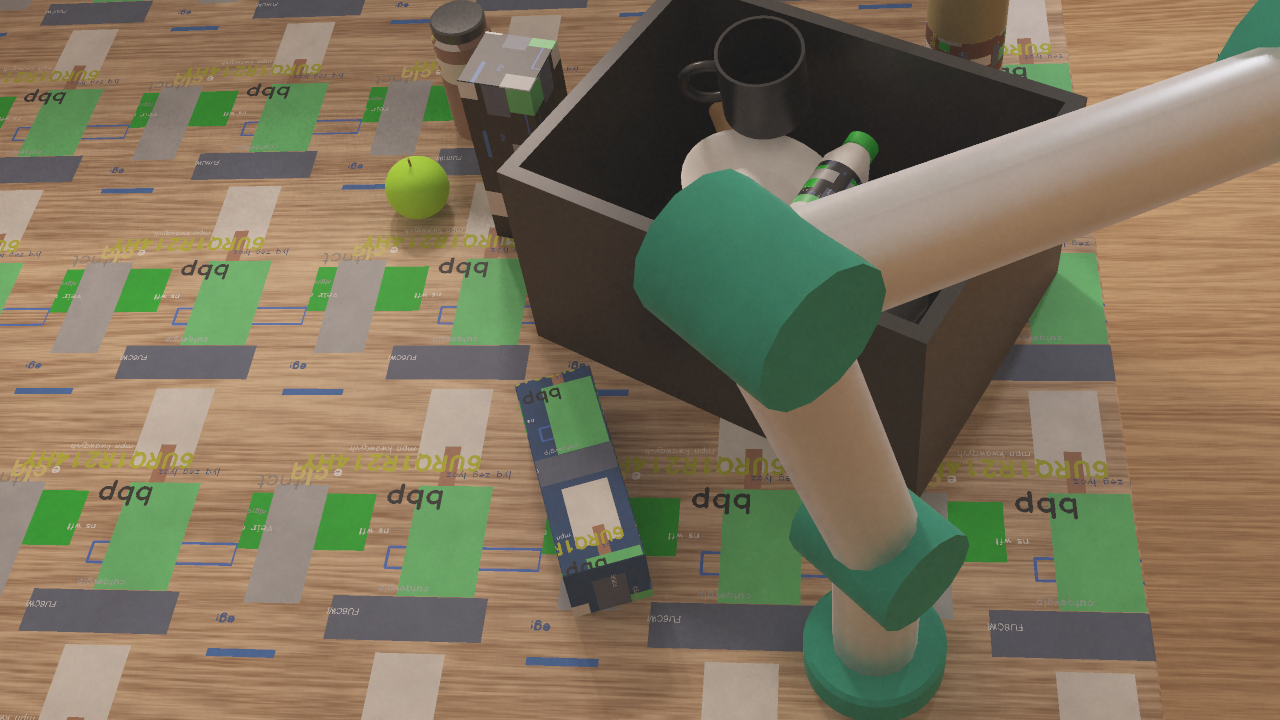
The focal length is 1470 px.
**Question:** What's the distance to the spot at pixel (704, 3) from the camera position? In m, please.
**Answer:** about 1.38 m

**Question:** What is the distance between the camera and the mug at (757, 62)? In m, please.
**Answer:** about 1.36 m

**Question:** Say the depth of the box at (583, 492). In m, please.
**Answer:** about 1.22 m

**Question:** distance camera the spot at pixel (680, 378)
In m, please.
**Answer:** about 1.32 m

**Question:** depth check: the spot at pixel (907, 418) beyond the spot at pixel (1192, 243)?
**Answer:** no

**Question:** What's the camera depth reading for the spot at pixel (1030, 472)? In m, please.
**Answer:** about 1.26 m

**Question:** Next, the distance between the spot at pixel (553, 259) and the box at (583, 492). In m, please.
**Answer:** about 0.22 m

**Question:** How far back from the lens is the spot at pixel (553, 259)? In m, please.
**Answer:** about 1.30 m

